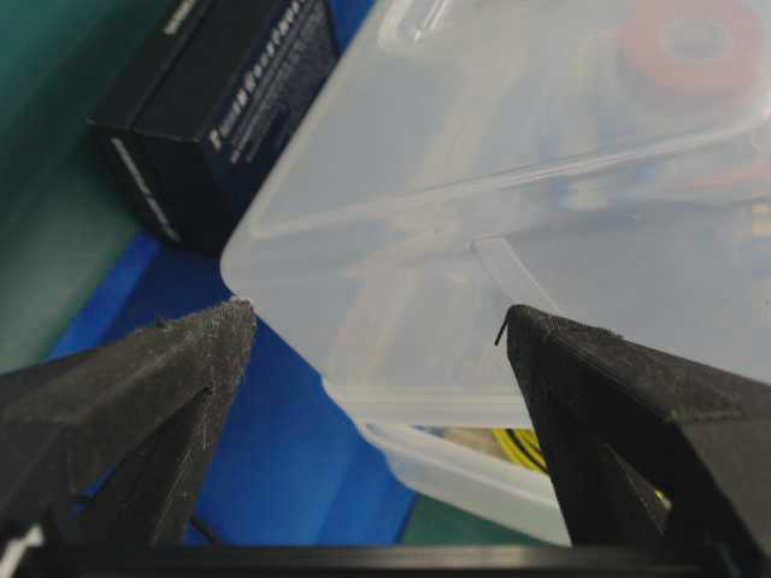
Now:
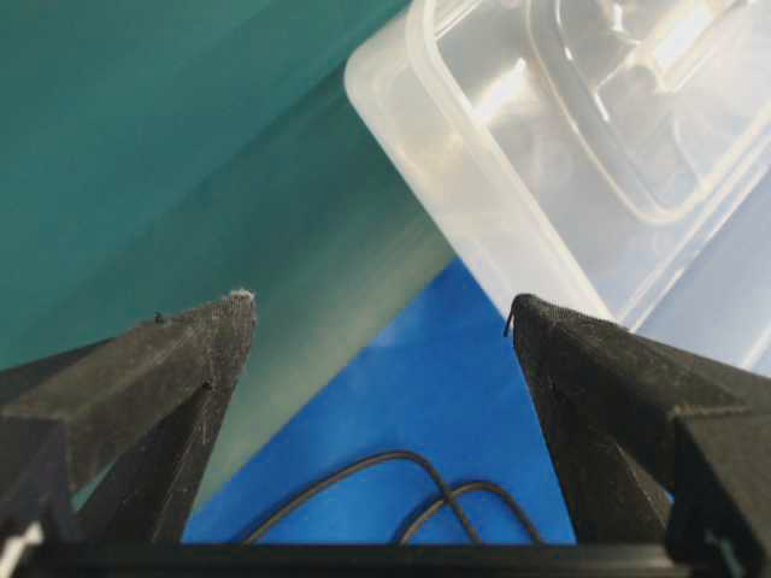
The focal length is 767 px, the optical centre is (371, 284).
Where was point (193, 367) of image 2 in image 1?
on the gripper
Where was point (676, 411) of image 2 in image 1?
on the gripper
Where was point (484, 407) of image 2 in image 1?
hidden
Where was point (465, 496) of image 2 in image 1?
hidden
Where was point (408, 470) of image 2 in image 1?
hidden
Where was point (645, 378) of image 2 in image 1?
on the gripper
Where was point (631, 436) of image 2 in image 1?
on the gripper
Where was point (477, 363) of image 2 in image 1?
hidden
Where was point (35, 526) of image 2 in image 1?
on the gripper
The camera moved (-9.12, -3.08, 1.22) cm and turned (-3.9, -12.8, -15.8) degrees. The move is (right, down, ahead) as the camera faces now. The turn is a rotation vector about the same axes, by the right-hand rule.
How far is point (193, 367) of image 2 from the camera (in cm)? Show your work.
Match in image 1: it moves with the camera, so can't triangulate
Depth ≈ 13.1 cm
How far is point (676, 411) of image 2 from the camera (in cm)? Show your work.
Match in image 1: it moves with the camera, so can't triangulate
Depth ≈ 9.4 cm
